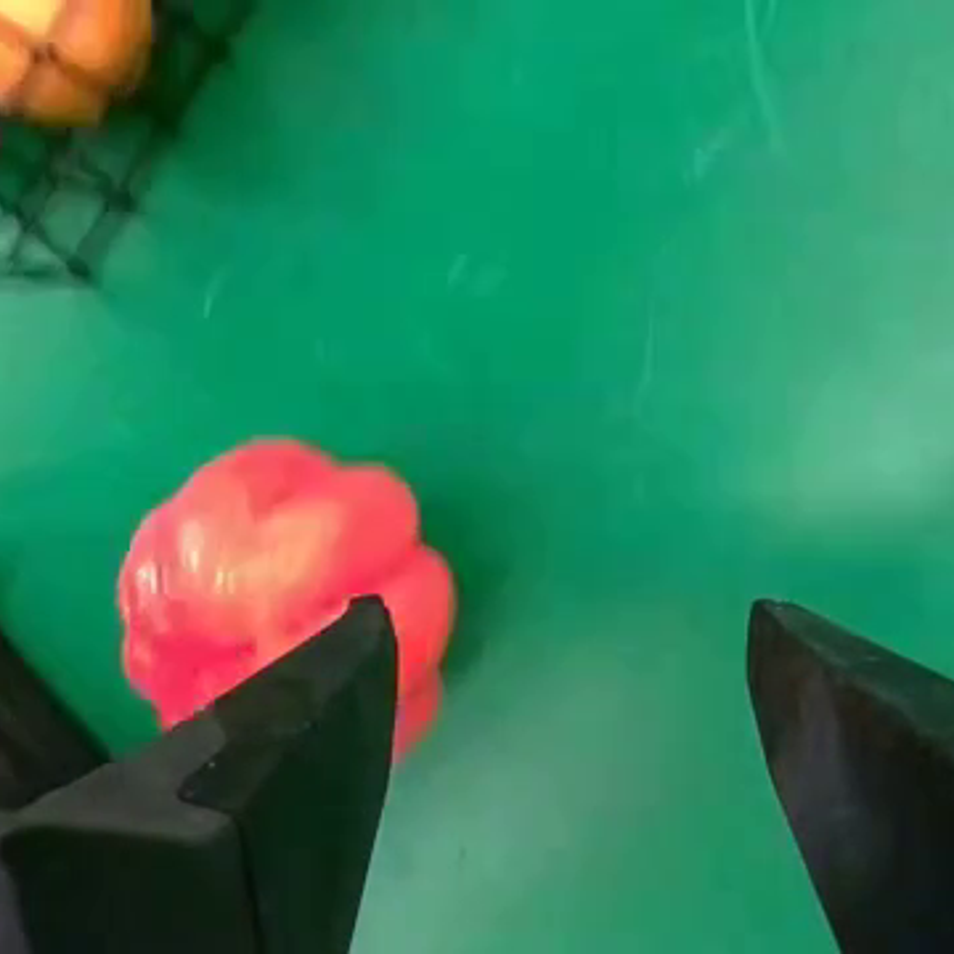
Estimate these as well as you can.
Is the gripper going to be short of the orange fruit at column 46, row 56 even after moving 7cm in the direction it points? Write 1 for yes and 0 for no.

1

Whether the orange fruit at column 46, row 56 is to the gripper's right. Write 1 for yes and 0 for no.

0

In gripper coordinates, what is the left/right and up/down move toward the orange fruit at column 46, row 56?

left by 11.9cm / up by 8.2cm

